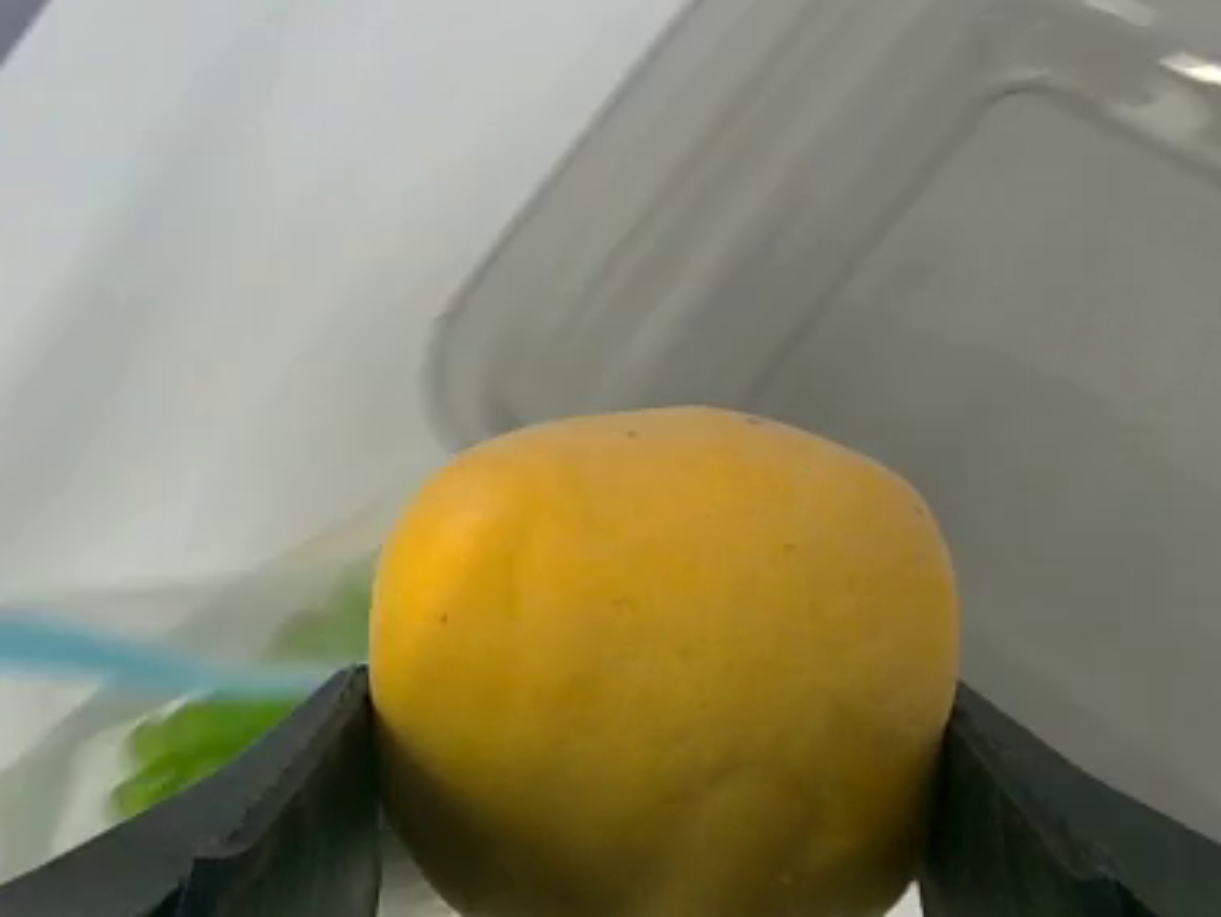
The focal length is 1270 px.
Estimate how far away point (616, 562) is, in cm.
12.2
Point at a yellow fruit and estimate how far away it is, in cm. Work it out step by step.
Pixel: (665, 630)
Endpoints: (374, 686), (953, 686)
Span in the image = 953 − 374 = 579 px
True span ≈ 5.8 cm
Distance = focal length × true span / span in the image = 1270 × 5.8 / 579 = 12.7 cm
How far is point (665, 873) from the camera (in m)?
0.12
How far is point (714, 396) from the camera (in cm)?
48.0
